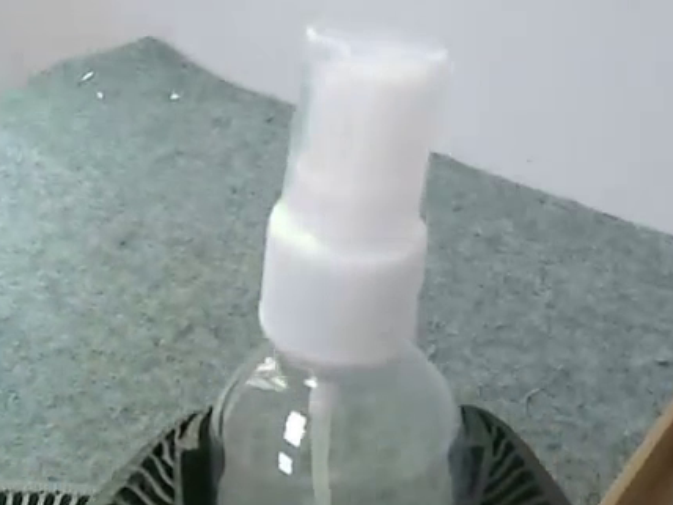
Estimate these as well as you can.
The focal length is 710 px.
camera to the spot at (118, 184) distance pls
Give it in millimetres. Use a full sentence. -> The spot at (118, 184) has a depth from the camera of 502 millimetres.
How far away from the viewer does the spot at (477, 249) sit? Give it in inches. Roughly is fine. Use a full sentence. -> The z-distance from the camera to the spot at (477, 249) is 17 inches.
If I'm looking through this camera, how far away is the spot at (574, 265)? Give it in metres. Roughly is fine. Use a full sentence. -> The distance between the lens and the spot at (574, 265) is 0.42 metres.
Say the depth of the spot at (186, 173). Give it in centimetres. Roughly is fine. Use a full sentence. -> In camera coordinates, the spot at (186, 173) has a depth of 51 centimetres.
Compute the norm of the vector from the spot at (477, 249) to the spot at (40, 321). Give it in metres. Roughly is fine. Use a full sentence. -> Going straight from the spot at (477, 249) to the spot at (40, 321) covers 0.26 metres.
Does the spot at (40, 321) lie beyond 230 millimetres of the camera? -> yes
